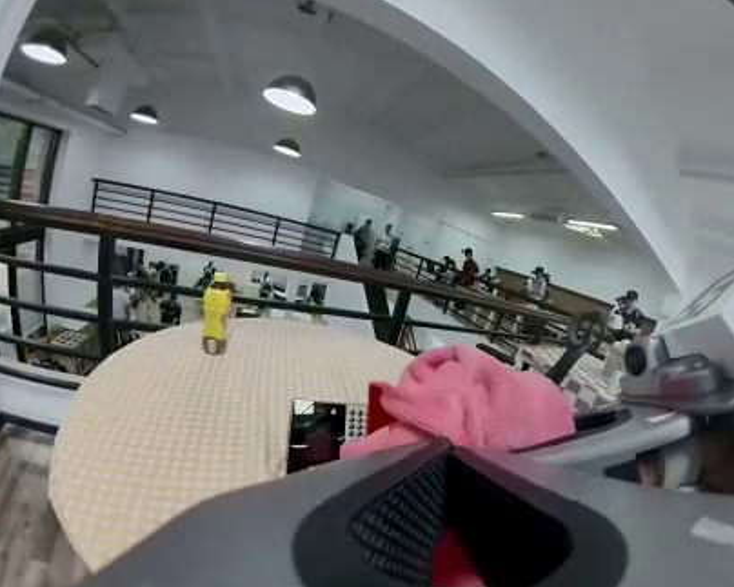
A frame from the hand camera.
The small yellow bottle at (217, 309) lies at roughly 0.76m from the camera.
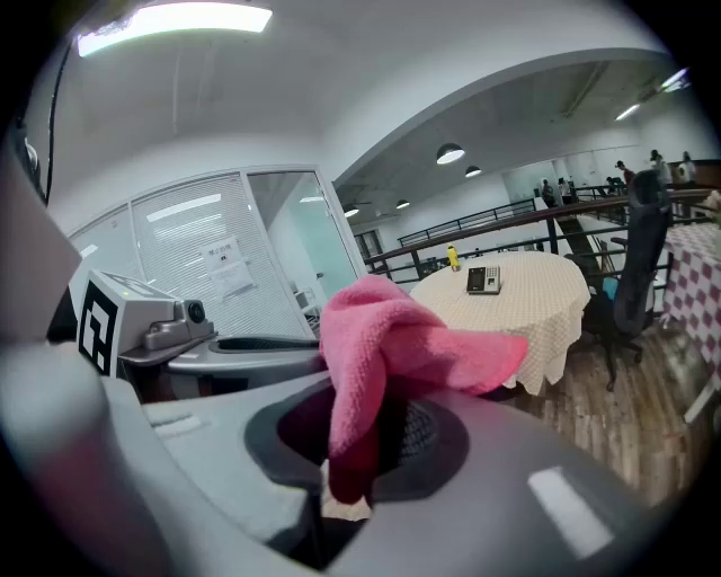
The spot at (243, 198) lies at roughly 1.51m from the camera.
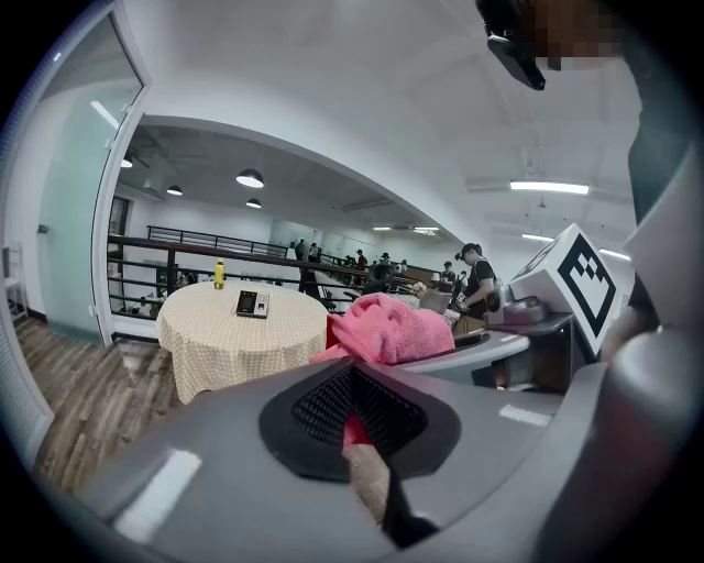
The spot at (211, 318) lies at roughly 0.69m from the camera.
